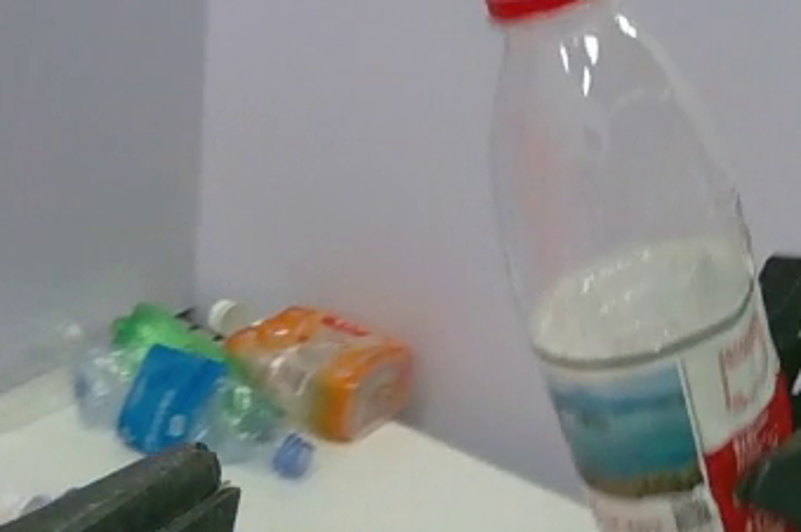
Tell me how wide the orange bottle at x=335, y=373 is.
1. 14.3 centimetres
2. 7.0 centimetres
1
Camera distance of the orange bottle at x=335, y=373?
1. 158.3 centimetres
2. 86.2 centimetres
2
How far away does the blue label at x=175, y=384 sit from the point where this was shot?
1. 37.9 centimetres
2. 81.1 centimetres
2
